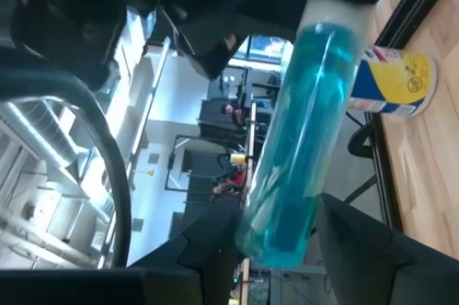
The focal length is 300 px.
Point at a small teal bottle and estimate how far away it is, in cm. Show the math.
Position in the image: (330, 41)
Endpoints: (264, 265), (344, 2)
Apparent span = sqrt((344 - 264)**2 + (265 - 2)**2) = 275 px
Actual span ~ 7.7 cm
Depth = focal length * actual span / apparent span = 300 * 7.7 / 275 = 8.4 cm
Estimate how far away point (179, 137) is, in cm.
451.2
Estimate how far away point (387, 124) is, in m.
0.59
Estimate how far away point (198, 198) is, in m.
4.20
